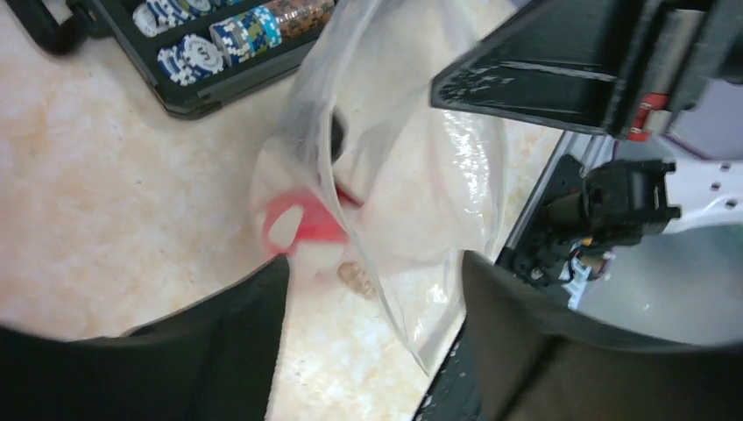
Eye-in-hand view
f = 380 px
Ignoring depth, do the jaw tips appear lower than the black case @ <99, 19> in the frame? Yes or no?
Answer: yes
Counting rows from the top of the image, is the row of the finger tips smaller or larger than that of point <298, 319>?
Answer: smaller
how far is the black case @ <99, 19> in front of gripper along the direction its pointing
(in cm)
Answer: around 24.8 cm
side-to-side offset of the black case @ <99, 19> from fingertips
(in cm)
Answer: left 23.8 cm
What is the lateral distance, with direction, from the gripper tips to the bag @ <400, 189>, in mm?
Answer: right 13 mm
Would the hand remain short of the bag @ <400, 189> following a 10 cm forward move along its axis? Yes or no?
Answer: no
